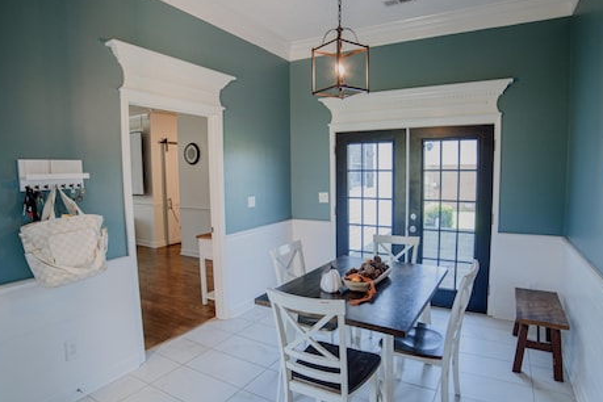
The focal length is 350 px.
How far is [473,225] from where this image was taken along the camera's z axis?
363cm

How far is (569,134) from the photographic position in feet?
10.1

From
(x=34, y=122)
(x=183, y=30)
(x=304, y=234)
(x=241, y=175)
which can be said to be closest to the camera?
(x=34, y=122)

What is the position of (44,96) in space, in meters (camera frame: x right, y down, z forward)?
(-1.62, -0.66, 2.30)

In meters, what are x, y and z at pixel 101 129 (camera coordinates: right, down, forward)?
(-1.43, -0.51, 2.60)

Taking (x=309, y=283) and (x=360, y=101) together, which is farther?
(x=360, y=101)

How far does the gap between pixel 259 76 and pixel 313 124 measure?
86 centimetres

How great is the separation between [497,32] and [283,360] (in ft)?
11.6

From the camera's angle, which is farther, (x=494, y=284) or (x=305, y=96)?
(x=305, y=96)

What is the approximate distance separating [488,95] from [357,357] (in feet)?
9.31

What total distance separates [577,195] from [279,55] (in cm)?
342

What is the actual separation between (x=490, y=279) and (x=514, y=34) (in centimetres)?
243

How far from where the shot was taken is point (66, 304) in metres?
2.42

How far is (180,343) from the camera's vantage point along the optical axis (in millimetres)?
3257

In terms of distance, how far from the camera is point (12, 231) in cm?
218

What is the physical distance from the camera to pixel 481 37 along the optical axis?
3.42m

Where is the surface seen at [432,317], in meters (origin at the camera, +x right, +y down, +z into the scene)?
(1.38, 1.21, 3.61)

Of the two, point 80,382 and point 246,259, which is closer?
point 80,382

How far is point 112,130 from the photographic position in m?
2.67

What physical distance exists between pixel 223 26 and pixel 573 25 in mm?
3213

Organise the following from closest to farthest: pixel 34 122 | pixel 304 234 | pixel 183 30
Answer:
pixel 34 122 → pixel 183 30 → pixel 304 234

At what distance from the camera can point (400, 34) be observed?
3.77 metres

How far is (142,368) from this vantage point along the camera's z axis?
113 inches
